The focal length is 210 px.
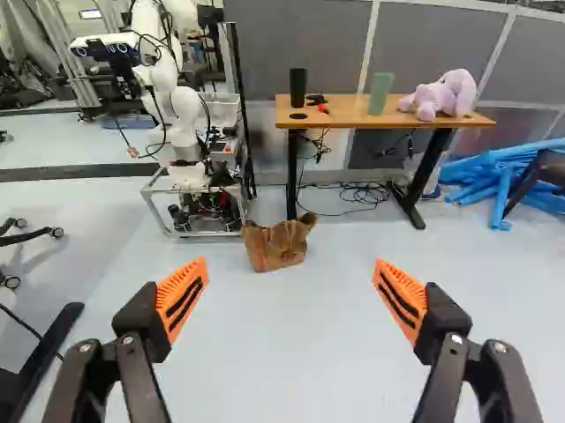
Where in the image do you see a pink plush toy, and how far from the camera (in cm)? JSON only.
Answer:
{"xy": [440, 95], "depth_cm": 96.1}

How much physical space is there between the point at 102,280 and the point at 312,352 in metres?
1.177

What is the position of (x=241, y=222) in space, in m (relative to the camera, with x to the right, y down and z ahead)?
(-0.309, 0.019, 1.332)

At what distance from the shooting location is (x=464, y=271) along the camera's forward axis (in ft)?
3.882

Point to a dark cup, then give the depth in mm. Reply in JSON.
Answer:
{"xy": [298, 87], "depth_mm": 1048}

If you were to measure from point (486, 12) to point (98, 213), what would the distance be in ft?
9.535

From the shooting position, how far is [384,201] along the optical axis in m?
1.684

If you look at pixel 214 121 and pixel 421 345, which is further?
pixel 214 121

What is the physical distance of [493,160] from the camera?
1491 millimetres

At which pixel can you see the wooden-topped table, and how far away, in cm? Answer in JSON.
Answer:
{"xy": [343, 115], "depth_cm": 104.4}

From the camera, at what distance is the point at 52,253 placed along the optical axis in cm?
128.8

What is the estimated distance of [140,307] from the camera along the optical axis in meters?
0.115

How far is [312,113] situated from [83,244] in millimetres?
1641

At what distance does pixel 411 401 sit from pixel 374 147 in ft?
5.109

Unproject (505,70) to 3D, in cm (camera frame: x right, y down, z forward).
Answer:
(147.8, -102.2, 139.0)

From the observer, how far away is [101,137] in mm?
2764

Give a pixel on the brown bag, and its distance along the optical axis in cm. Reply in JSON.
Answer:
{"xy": [276, 246], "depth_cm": 109.6}

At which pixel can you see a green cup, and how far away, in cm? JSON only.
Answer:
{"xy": [380, 93], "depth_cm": 98.1}

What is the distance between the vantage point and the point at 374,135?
5.272 ft

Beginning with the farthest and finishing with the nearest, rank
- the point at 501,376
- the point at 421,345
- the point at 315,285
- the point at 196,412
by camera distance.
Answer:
the point at 315,285
the point at 196,412
the point at 421,345
the point at 501,376

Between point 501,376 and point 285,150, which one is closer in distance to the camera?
point 501,376

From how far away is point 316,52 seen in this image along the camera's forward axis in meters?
1.269
